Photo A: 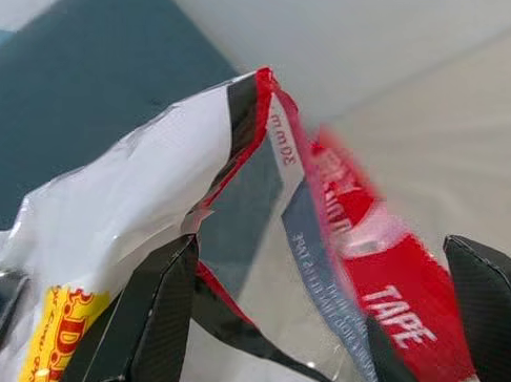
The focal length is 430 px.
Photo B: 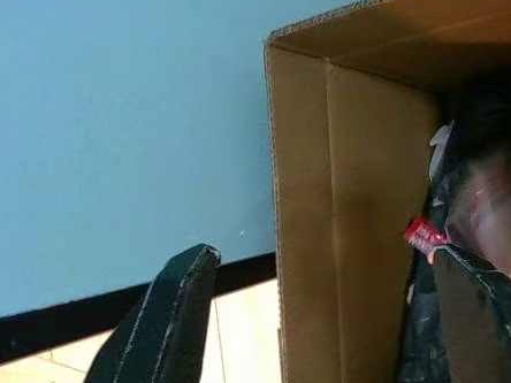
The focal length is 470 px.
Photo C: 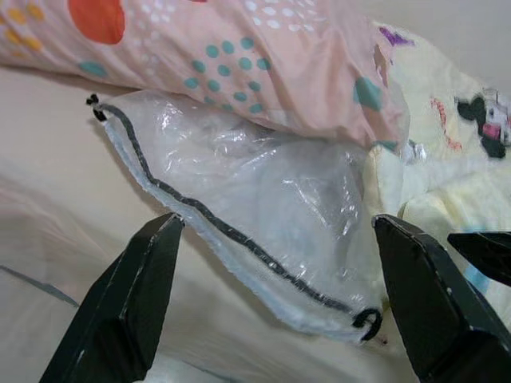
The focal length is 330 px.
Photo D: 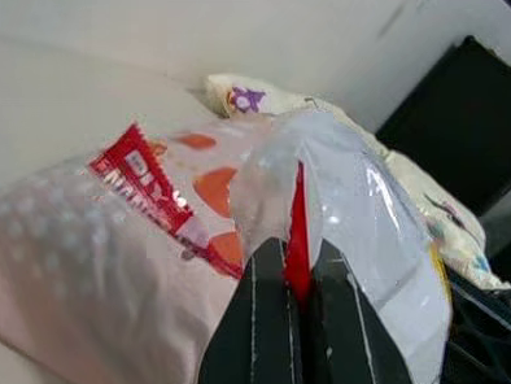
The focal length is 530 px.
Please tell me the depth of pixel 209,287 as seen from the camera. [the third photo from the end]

0.10 metres, roughly.

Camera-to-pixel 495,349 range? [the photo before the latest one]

I'd estimate 0.06 metres.

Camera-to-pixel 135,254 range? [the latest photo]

Roughly 0.43 metres from the viewpoint.

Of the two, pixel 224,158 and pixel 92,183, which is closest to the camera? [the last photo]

Pixel 92,183 is in front.

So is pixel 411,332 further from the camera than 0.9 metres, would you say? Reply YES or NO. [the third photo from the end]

NO

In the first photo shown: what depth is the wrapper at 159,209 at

The depth is 0.10 metres.

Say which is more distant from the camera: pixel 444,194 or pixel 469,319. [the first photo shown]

Pixel 444,194 is deeper.

